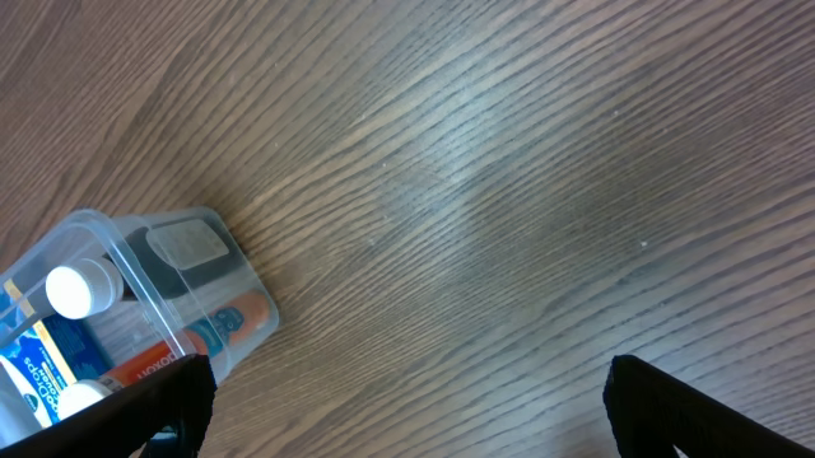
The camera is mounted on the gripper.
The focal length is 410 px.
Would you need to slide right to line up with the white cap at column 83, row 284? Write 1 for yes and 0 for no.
0

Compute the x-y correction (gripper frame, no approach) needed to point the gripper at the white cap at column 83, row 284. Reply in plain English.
Go 165 millimeters left and 42 millimeters down.

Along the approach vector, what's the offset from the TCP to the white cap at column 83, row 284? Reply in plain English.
Approximately 106 millimeters.

